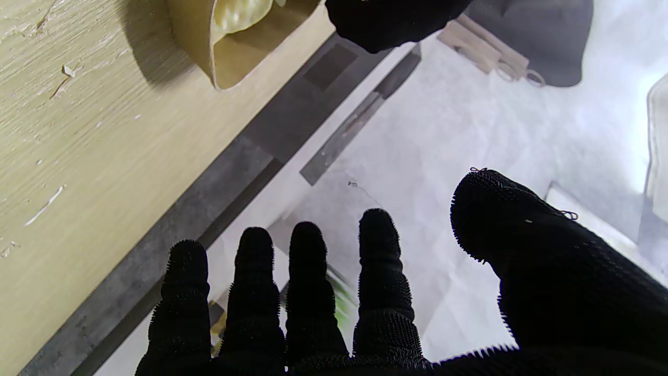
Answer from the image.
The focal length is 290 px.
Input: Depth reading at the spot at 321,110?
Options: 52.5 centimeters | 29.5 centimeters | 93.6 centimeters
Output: 52.5 centimeters
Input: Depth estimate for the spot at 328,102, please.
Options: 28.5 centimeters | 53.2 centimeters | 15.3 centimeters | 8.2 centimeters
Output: 53.2 centimeters
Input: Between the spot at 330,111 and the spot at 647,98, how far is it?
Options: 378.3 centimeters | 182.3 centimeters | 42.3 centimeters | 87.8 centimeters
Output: 87.8 centimeters
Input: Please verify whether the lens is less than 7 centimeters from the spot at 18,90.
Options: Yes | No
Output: No
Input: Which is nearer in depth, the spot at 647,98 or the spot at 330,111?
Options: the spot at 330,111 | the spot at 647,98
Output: the spot at 330,111
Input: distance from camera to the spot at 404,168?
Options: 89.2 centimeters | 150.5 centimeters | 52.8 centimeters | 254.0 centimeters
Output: 52.8 centimeters
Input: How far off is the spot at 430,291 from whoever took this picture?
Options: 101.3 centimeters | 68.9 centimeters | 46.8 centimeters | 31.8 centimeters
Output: 46.8 centimeters
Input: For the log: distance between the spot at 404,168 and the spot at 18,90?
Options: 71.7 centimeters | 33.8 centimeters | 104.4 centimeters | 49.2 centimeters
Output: 49.2 centimeters
